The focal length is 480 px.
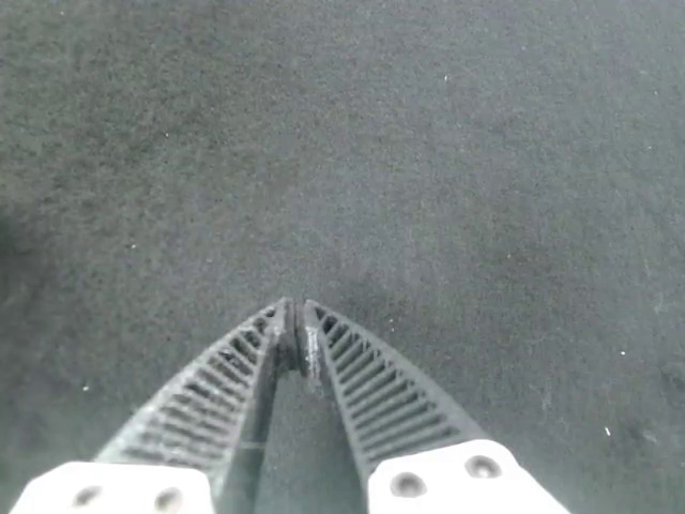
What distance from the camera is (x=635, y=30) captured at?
255 millimetres

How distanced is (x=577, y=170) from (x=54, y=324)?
0.211 metres

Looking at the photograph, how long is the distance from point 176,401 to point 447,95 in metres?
0.173

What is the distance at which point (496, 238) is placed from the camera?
0.195 m

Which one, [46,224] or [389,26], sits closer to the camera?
[46,224]

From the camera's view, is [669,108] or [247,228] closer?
[247,228]

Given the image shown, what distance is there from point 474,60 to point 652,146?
9.3 centimetres

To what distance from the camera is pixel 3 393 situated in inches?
5.58

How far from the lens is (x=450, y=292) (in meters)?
0.183

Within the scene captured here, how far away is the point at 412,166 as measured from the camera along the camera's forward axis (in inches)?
7.80

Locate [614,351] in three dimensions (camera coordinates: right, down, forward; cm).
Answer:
(10.2, 3.7, 18.9)

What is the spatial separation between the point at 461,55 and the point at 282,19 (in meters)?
0.083

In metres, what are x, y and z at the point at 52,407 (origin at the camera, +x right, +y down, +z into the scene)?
(-0.089, 0.044, 0.143)

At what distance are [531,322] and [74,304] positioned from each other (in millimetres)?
160

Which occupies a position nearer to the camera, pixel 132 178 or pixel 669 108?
pixel 132 178

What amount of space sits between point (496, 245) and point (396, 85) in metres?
0.082

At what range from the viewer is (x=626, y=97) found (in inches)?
9.29

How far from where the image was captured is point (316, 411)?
14.9 centimetres

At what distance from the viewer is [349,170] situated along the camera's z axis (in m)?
0.191

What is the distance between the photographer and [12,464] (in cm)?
13.6

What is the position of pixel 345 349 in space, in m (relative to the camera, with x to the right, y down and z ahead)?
(-0.002, 0.022, 0.113)
